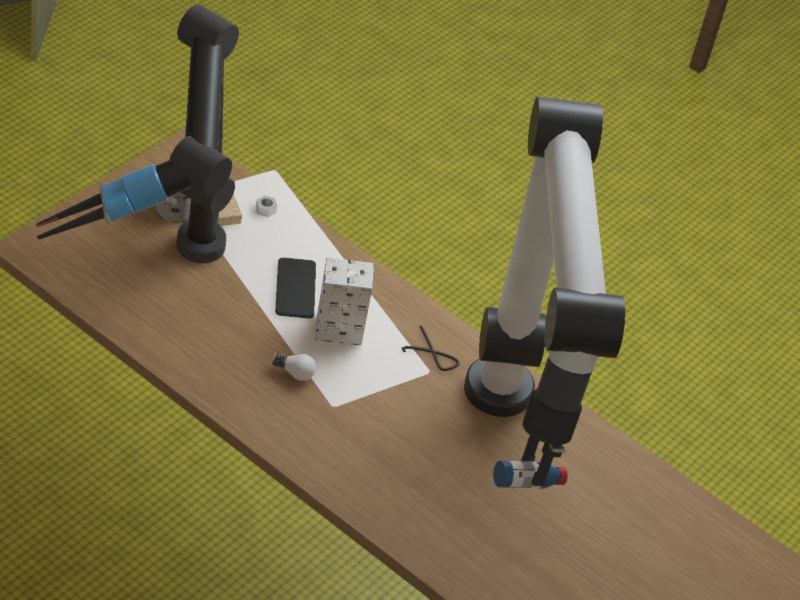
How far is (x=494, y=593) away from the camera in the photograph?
3382mm

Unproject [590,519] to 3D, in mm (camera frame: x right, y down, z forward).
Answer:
(342, 394, 3528)

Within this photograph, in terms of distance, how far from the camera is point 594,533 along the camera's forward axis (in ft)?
11.50

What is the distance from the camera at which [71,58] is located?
5330 millimetres

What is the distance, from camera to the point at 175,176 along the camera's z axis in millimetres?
3290

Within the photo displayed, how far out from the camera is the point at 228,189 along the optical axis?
3.74 m

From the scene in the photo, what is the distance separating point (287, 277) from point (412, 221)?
1.28 metres

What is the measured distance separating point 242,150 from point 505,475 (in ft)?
7.21

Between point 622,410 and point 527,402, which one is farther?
point 622,410

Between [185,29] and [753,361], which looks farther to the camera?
[753,361]

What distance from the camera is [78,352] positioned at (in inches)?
180.84

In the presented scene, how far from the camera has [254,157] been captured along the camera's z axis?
5157mm

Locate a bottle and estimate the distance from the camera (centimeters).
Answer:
(525,475), 317.7 centimeters

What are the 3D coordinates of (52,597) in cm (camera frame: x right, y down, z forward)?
(-72.6, 62.1, 410.7)

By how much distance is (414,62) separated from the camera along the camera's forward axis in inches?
217.85

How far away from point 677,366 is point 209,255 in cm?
149.1

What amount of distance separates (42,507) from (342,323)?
0.96 meters
